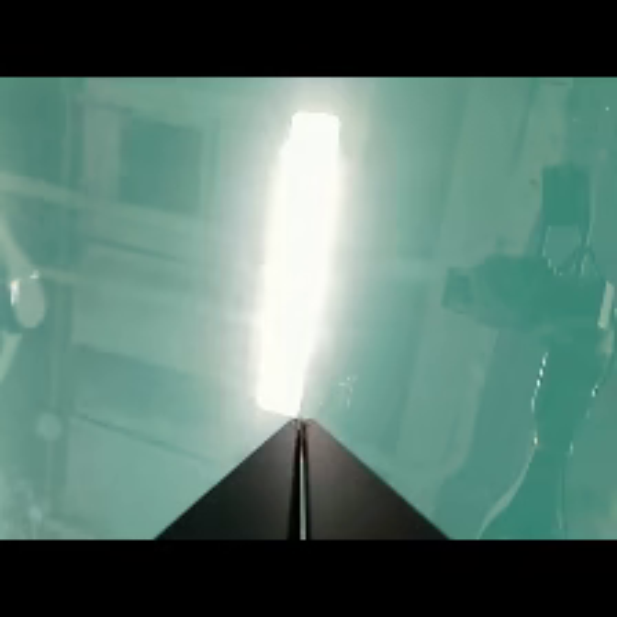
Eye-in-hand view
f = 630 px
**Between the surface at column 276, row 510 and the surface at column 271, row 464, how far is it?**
About 1.8cm.

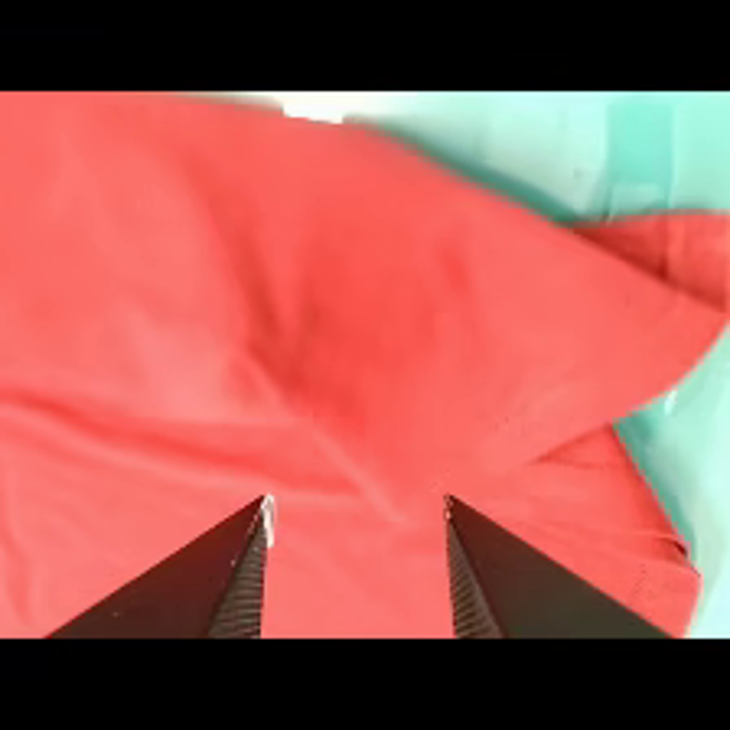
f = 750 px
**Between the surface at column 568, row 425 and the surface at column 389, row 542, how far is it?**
About 9.2cm.

